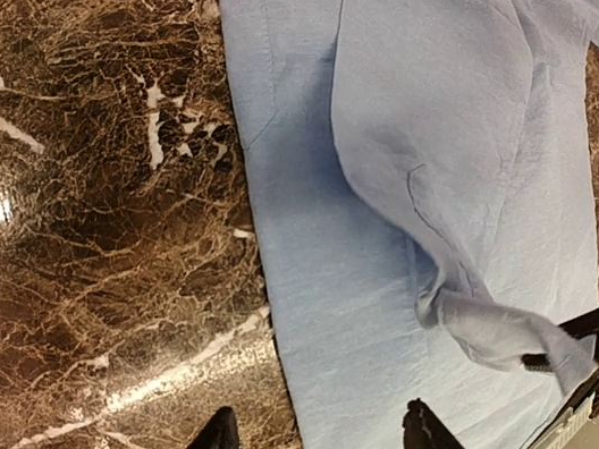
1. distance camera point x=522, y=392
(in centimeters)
28.9 centimeters
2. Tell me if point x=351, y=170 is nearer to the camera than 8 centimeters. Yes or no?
no
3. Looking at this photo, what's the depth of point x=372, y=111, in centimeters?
20.2 centimeters
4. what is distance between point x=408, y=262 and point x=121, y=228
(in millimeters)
155 millimeters
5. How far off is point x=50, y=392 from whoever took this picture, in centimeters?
15.2 centimeters
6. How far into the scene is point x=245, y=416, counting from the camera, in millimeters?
194 millimeters
